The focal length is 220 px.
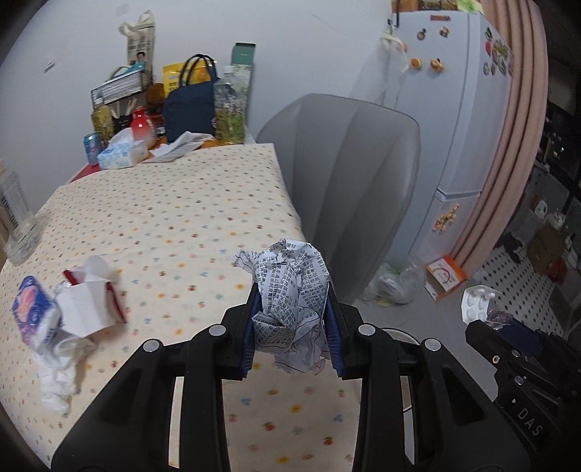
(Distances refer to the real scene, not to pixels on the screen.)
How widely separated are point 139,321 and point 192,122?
0.598 meters

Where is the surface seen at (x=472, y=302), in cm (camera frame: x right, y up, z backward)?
(14.0, -5.4, -12.2)

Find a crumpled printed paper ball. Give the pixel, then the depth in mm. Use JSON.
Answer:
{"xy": [291, 291], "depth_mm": 93}

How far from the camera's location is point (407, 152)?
0.389 meters

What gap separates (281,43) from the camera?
725 millimetres

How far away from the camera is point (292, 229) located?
0.310 m

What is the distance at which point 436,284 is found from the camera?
104.9 cm

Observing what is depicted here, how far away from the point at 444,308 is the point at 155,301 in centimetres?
134.7

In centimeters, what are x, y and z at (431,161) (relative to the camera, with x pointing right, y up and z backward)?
(62.6, 31.6, -80.8)

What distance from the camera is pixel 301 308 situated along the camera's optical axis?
9.5cm

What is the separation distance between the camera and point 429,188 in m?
0.859

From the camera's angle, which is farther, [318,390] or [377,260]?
[377,260]

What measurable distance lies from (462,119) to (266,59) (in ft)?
2.807

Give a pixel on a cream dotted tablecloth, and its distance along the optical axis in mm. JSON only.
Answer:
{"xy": [182, 218], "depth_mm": 313}

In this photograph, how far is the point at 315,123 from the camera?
0.571 m

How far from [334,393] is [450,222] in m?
1.132

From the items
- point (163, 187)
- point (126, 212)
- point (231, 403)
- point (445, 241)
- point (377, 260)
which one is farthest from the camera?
point (445, 241)

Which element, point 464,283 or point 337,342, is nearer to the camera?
point 337,342

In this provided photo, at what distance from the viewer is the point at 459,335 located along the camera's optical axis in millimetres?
856

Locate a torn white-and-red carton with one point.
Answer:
(91, 301)
